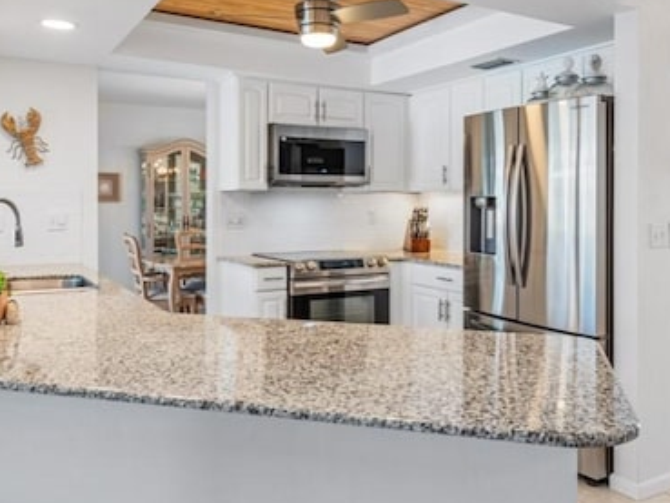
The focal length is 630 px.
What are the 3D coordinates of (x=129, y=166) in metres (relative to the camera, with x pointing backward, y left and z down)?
(-7.12, 2.31, -0.97)

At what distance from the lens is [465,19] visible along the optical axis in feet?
11.9

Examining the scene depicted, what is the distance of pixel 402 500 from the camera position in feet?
4.46

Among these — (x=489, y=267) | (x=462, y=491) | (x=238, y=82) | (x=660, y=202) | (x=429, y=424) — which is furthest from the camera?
(x=238, y=82)

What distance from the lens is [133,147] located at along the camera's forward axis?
713 centimetres

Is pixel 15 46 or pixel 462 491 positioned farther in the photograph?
pixel 15 46

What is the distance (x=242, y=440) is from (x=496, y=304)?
227 cm

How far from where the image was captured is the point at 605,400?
1207mm

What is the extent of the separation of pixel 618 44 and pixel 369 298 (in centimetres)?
234

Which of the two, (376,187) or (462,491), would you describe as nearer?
(462,491)

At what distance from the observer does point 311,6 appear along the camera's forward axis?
9.54 feet

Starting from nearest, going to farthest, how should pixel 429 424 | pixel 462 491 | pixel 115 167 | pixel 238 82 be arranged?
pixel 429 424, pixel 462 491, pixel 238 82, pixel 115 167

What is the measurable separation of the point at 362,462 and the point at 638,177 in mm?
2041

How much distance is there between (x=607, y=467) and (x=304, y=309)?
2.02 metres

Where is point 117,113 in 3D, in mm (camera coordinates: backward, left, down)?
(-7020, 2432, -1552)

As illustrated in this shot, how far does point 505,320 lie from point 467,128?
111 cm

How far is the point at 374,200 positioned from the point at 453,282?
4.12ft

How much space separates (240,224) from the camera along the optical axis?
461 cm

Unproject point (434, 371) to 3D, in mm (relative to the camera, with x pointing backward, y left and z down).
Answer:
(-1390, -217, 257)

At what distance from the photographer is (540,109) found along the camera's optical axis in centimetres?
309

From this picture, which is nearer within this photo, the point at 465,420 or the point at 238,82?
the point at 465,420

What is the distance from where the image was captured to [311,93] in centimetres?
443

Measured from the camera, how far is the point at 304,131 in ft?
14.4
